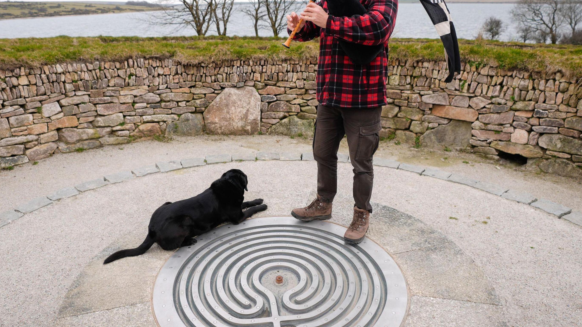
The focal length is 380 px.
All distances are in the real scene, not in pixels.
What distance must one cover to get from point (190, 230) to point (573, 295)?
322cm

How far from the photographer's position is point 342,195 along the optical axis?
4522 millimetres

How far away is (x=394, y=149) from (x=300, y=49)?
249cm

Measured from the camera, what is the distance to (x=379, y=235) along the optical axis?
3580mm

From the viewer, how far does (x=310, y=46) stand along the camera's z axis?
702 cm

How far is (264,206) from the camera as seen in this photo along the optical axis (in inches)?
159

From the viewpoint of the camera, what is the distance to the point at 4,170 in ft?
18.2

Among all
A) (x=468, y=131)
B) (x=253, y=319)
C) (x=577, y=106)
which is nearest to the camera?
(x=253, y=319)

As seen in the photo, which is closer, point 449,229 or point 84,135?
point 449,229

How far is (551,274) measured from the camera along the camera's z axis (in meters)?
3.25

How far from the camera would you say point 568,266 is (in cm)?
334

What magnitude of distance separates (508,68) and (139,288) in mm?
5721

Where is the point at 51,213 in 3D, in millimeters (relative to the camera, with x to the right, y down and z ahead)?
(-2669, 551, 4378)

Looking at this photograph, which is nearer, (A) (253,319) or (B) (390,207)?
(A) (253,319)

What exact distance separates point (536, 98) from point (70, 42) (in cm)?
870

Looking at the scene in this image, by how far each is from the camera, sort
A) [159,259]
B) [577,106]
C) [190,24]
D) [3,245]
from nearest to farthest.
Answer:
1. [159,259]
2. [3,245]
3. [577,106]
4. [190,24]

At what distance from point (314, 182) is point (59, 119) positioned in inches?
165

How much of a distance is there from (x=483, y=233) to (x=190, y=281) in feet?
9.53

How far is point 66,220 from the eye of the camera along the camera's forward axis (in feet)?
13.8

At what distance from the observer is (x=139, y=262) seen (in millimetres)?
3189

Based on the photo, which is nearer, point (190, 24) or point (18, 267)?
point (18, 267)

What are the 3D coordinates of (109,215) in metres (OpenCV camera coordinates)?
(-1.99, 0.57, 4.29)

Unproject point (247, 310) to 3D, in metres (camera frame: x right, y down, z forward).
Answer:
(-0.30, 1.02, 2.67)
